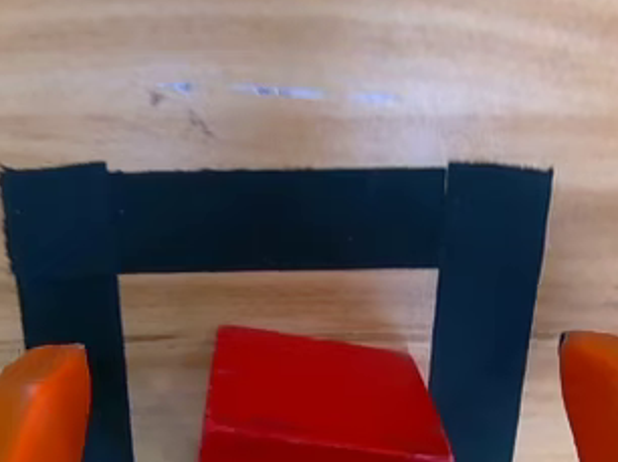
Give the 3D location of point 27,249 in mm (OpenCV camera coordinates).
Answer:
(-54, 4, 150)

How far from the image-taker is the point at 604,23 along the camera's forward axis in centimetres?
14.5

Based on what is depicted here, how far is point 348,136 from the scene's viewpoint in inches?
5.83

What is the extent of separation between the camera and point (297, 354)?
0.144 m

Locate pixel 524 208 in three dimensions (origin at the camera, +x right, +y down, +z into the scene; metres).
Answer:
(0.041, -0.004, 0.154)

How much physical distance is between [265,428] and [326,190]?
0.054 metres

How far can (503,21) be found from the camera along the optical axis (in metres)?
0.144

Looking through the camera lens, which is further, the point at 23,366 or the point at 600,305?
the point at 600,305

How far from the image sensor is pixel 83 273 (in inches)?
5.98

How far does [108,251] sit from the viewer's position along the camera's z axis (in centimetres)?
15.1

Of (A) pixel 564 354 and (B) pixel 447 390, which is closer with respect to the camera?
(A) pixel 564 354

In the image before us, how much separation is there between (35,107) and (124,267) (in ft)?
0.109

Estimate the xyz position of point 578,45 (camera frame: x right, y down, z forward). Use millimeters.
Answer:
(47, -32, 146)

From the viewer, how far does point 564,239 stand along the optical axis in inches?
6.15

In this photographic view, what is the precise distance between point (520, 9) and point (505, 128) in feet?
0.067

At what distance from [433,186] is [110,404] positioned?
0.078 metres

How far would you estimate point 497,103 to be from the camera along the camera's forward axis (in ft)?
0.486

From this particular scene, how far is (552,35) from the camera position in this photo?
146mm

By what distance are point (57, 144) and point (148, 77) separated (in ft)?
0.068

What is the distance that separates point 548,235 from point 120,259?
0.082 m
